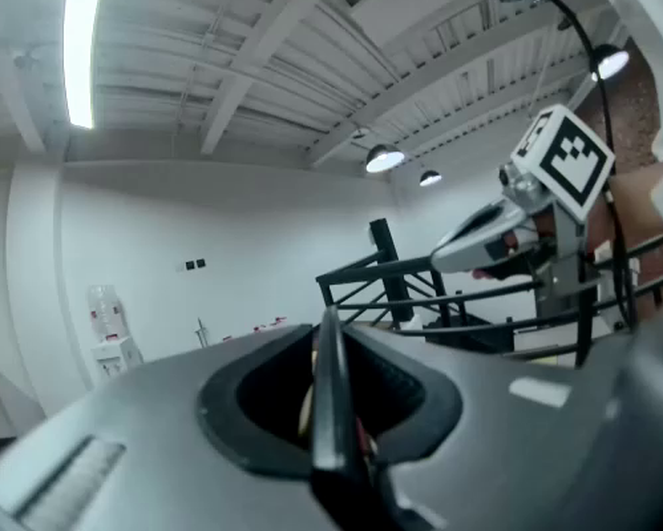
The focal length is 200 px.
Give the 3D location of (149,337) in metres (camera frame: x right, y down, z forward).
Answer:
(-1.617, 0.721, 1.421)

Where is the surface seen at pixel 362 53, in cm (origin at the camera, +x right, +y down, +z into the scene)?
(32.4, -194.8, 125.4)

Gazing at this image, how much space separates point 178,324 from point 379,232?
230.8 cm

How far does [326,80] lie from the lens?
5.096 feet

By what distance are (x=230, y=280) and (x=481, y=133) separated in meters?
4.919

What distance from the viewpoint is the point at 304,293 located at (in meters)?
2.907

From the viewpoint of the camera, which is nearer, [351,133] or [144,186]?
[144,186]

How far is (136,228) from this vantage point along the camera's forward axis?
1.410 m

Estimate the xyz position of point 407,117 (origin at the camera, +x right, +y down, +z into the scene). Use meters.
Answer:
(1.178, -2.161, 2.421)

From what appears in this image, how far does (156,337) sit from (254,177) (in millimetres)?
2258

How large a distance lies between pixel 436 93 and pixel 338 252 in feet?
9.606

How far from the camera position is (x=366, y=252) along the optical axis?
4343 millimetres

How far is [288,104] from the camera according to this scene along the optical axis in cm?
184.4

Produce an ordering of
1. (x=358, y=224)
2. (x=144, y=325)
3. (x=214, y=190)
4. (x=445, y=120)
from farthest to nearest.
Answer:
(x=358, y=224)
(x=445, y=120)
(x=214, y=190)
(x=144, y=325)

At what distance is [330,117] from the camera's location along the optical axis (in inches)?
91.20

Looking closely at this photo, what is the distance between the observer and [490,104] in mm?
2086

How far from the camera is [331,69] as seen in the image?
1412 millimetres

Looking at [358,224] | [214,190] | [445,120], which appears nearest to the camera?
[214,190]

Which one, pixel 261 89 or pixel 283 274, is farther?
pixel 283 274

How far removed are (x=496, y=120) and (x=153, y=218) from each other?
5591mm

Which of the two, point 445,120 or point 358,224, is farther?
point 358,224

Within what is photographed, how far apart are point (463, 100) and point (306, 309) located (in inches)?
155.24

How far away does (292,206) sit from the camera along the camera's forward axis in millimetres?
2980
